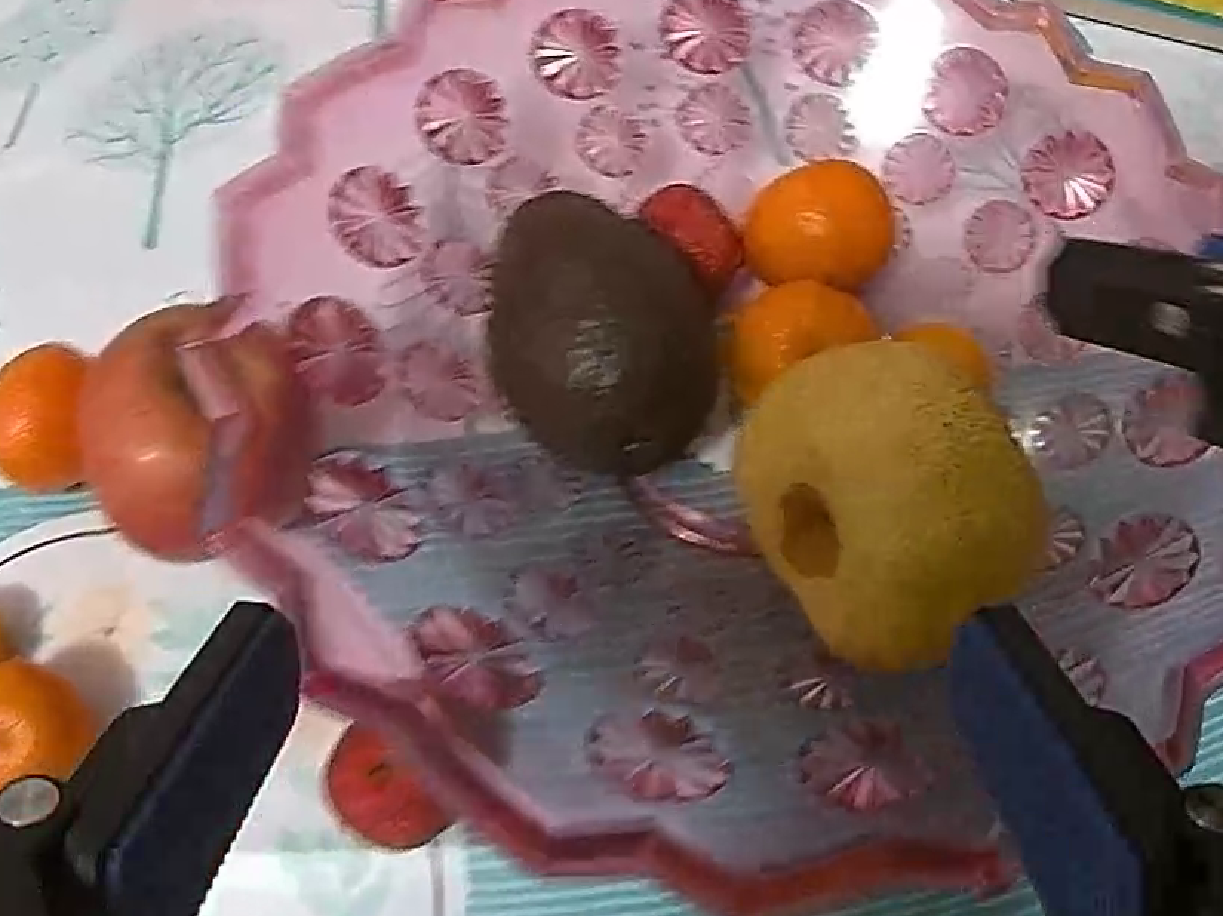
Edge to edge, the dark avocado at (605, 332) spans 6.2 cm.
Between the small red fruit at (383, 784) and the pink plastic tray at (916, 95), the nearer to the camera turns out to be the small red fruit.
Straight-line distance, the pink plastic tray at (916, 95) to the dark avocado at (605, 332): 14.1 cm.
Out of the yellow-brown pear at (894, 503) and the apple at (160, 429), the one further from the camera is the apple.
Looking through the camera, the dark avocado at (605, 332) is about 21.0 cm away.
